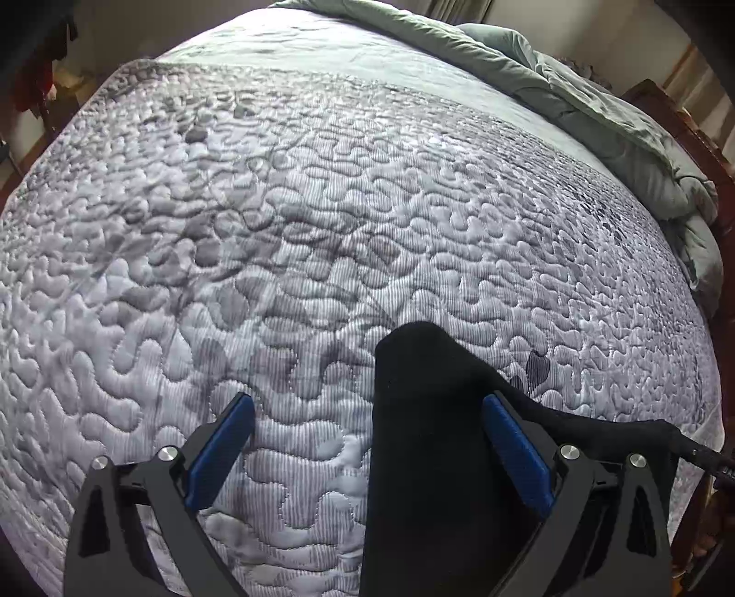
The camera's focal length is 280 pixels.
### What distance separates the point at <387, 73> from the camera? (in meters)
0.392 meters

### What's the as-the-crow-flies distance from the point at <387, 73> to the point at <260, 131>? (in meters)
0.352 meters

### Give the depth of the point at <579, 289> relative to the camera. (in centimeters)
22.5 centimeters

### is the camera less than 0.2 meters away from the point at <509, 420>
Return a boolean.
True

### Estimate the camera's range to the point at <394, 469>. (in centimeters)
10.4 centimeters

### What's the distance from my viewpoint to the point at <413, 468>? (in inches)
4.1 inches

